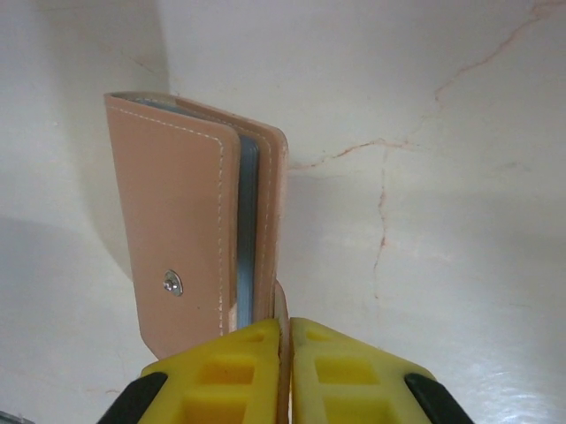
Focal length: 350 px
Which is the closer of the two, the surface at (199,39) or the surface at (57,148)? surface at (199,39)
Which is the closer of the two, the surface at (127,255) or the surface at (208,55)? surface at (208,55)
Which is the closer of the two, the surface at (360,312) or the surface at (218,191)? surface at (218,191)
